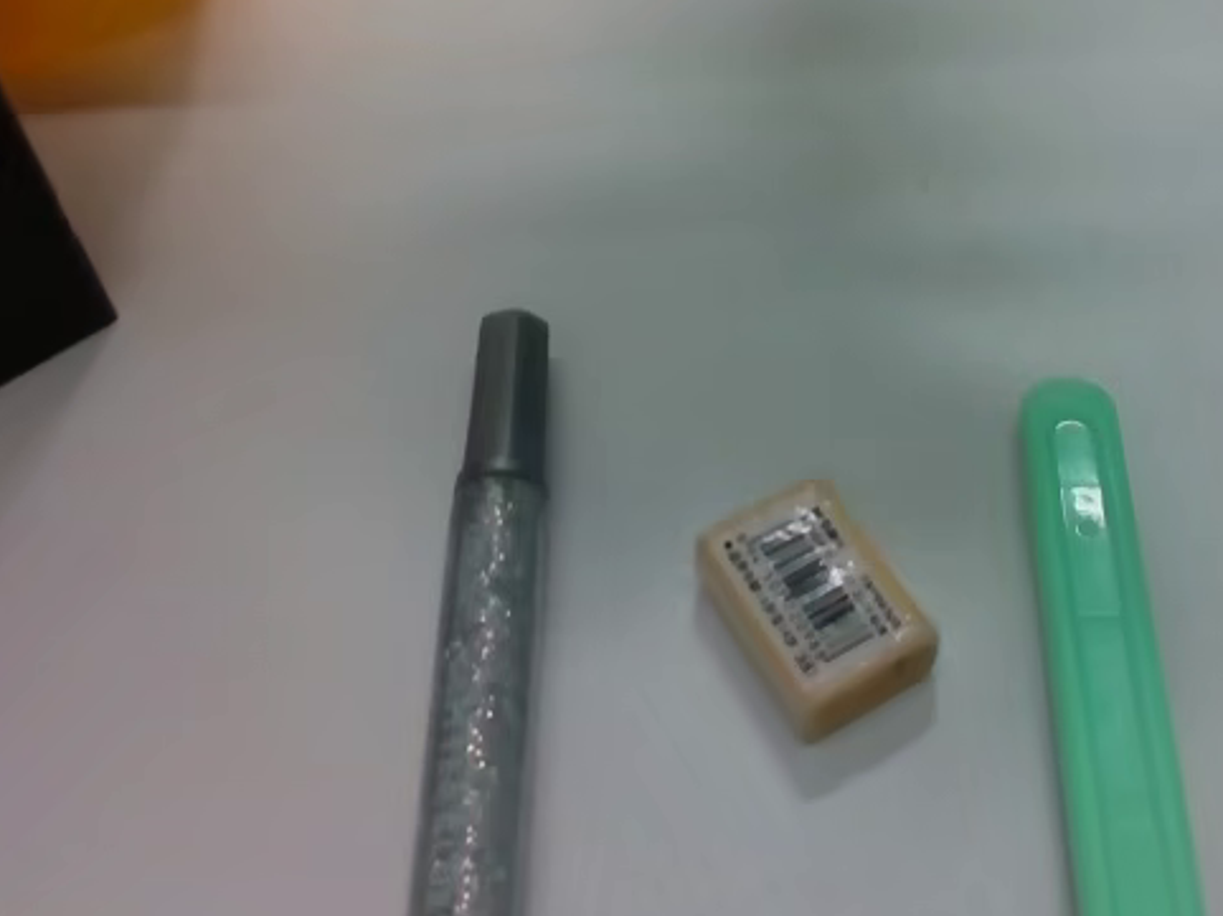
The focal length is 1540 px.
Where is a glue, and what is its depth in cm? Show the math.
Pixel: (478, 676)
Opposite edges: (441, 616), (539, 622)
Span in the image = √((539 − 441)² + (622 − 616)²) = 98 px
Physical span ≈ 1.4 cm
Distance from the camera = focal length × physical span ÷ span in the image = 1540 × 1.4 ÷ 98 = 22.0 cm
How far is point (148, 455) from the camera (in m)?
0.250
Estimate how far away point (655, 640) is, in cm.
22.9
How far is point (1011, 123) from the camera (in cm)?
29.7
